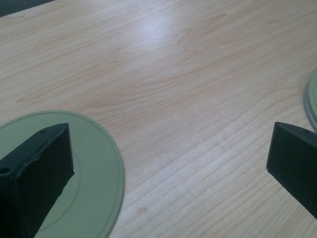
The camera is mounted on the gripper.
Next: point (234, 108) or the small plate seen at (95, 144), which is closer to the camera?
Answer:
the small plate seen at (95, 144)
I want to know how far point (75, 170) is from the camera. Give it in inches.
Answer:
7.7 inches
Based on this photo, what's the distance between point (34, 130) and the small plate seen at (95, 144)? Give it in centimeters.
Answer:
7.0 centimeters
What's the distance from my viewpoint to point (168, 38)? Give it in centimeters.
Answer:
31.0 centimeters
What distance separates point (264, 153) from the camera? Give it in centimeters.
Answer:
22.0 centimeters
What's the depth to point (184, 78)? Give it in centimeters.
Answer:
27.0 centimeters
